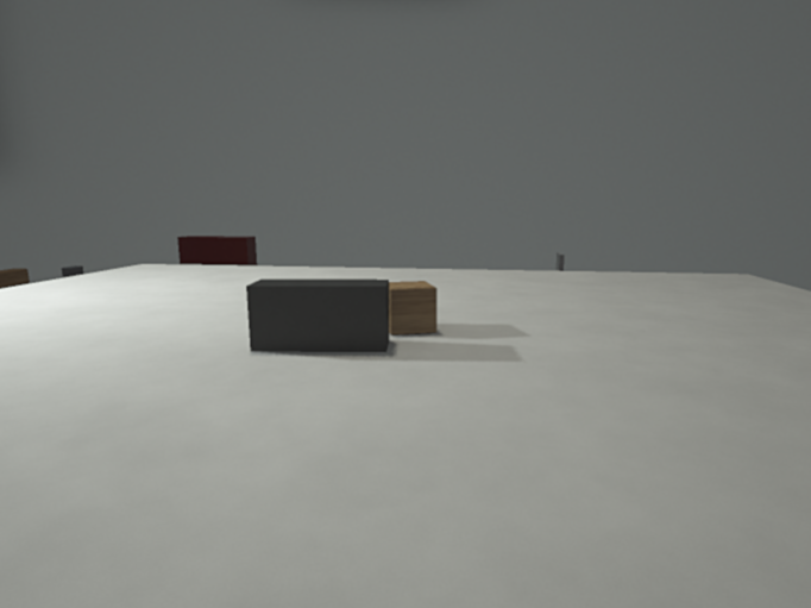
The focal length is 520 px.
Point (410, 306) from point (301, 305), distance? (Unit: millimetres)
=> 102
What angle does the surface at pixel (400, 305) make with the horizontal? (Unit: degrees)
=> 90
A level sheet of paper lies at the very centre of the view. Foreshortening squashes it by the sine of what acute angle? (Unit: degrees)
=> 11
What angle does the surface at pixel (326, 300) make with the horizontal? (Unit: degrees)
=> 90
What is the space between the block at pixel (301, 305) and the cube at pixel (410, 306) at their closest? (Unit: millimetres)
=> 14
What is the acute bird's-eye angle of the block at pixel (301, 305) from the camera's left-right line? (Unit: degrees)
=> 2
